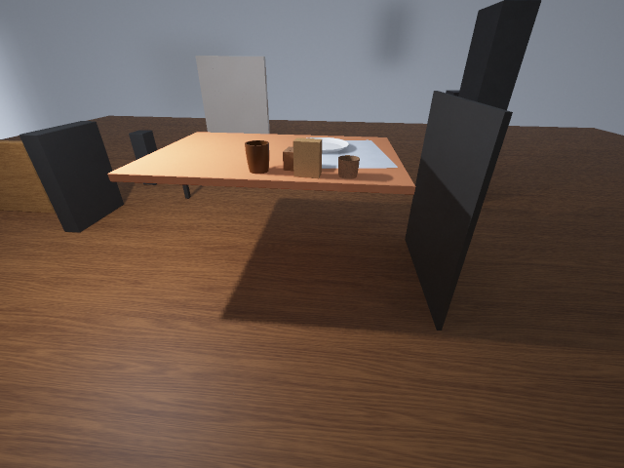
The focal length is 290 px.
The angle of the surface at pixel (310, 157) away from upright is 0°.
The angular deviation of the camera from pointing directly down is 60°.
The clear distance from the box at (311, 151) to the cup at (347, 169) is 5.4 centimetres.
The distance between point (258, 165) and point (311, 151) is 18.7 centimetres.
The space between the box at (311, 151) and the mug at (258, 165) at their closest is 9.4 centimetres.
